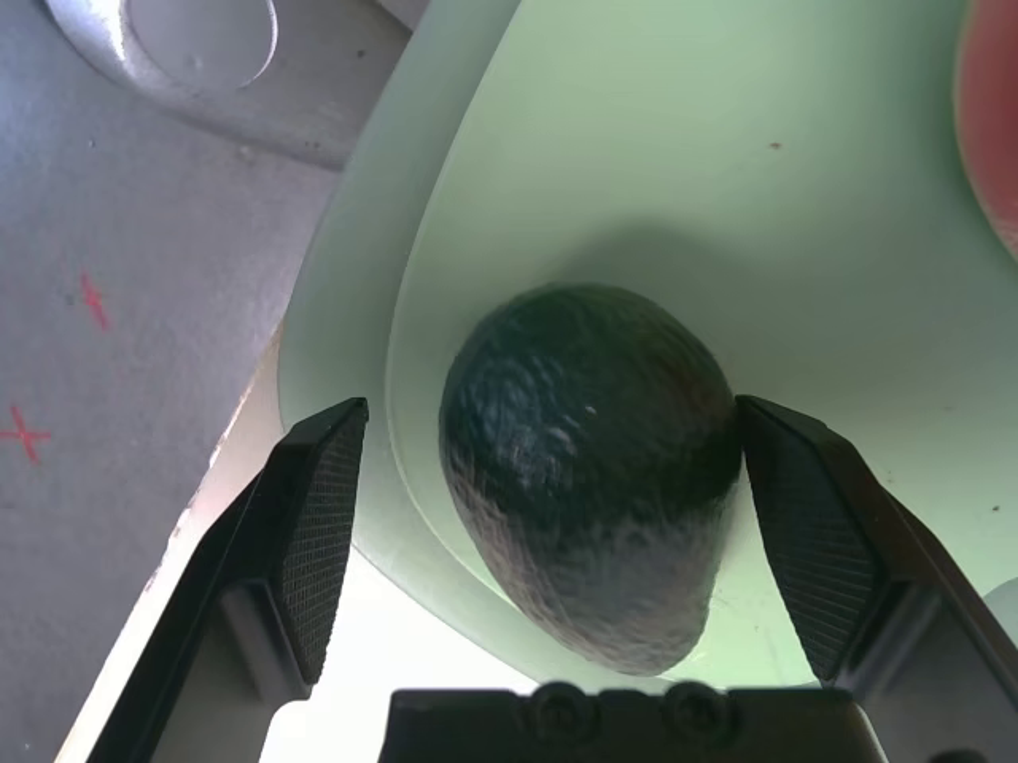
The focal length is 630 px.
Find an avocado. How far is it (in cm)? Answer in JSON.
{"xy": [592, 453], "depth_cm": 10.4}
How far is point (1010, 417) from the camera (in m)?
0.144
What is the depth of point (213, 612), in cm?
7.2
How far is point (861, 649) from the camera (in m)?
0.078
